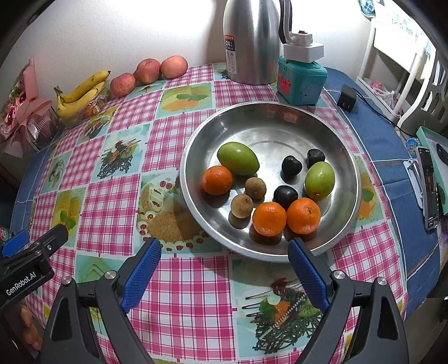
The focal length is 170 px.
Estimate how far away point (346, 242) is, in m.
0.170
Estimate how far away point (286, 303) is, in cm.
14.5
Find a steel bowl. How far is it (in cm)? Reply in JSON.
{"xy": [276, 130], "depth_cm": 25.6}
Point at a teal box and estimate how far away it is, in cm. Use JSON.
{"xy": [301, 81], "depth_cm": 23.3}
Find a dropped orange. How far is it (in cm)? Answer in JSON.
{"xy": [269, 215], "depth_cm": 16.9}
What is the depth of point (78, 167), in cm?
27.4
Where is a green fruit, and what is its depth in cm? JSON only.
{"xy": [237, 157], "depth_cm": 20.0}
